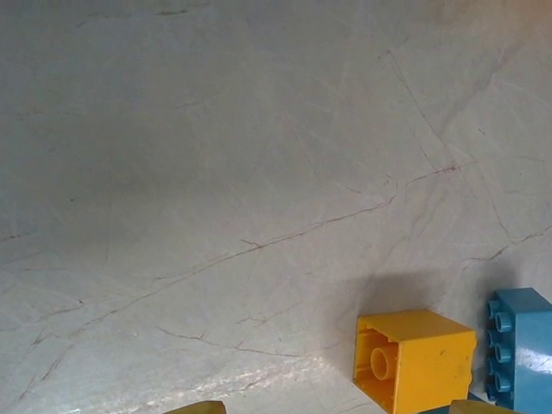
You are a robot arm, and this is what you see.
Input: Toward the blue brick at 522,332: must the orange square plastic brick at 413,354 shift left or right in the frame?
Output: right
Input: From this view, does the orange square plastic brick at 413,354 appear narrower than 20 mm?
Output: no
